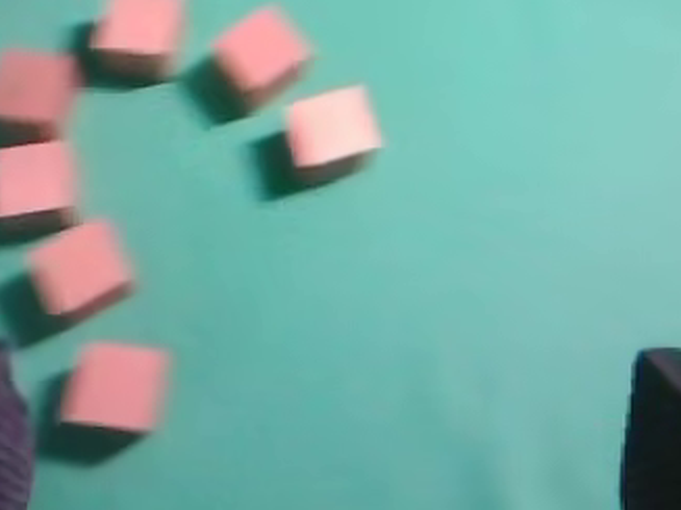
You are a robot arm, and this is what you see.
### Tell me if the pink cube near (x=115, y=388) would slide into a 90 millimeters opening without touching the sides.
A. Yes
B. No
A

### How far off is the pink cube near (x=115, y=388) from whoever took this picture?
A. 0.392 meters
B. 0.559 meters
A

